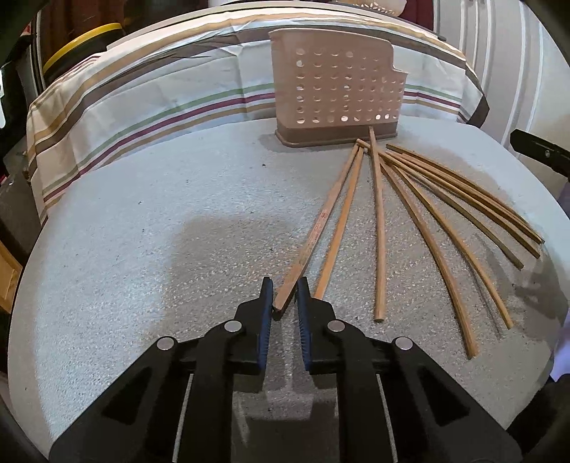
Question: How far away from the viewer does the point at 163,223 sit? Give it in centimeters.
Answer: Depth: 17.5cm.

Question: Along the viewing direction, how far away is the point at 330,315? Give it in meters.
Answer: I'd estimate 0.086m.

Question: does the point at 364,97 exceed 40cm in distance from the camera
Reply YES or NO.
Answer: NO

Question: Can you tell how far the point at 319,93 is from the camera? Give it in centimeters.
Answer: The point at 319,93 sits about 21.2cm away.

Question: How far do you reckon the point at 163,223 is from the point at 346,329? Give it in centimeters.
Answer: Around 17.1cm, point to point.

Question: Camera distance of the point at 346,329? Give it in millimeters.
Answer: The camera is 73mm from the point at 346,329.

